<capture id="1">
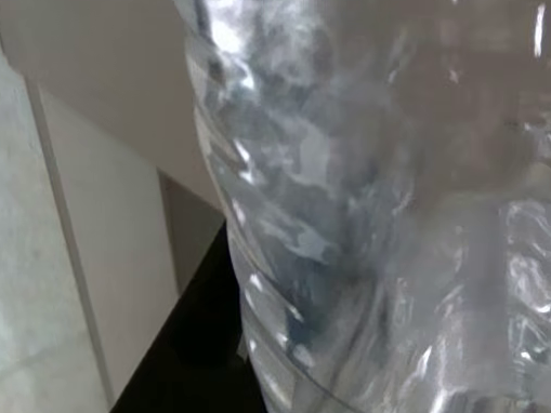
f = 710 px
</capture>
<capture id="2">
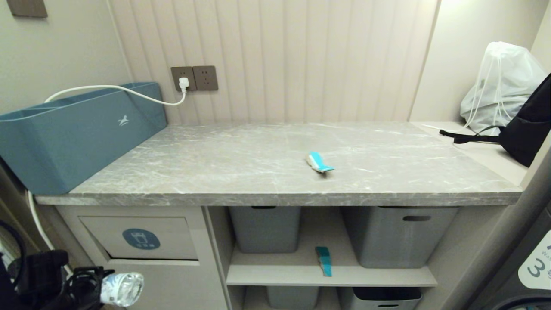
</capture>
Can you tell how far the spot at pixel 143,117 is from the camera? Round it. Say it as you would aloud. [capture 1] Fifty centimetres
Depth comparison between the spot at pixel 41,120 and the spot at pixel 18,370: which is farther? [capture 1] The spot at pixel 18,370
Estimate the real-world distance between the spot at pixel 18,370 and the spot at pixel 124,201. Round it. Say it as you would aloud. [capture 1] Twenty-four centimetres
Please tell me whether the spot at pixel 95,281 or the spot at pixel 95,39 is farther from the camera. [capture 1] The spot at pixel 95,281
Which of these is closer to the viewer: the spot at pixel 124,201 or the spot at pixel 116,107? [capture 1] The spot at pixel 116,107
